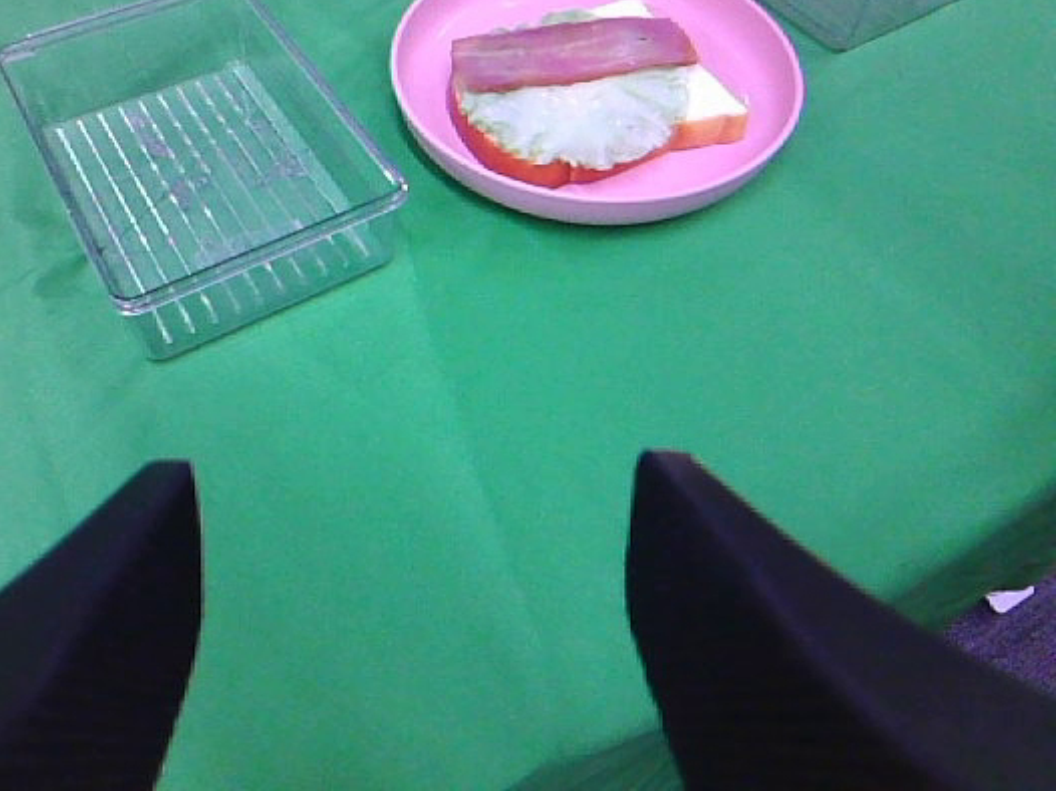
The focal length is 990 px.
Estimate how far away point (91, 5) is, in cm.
59.7
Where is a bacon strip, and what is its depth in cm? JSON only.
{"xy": [563, 53], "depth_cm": 51.5}
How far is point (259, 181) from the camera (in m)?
0.50
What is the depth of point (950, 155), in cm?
51.2
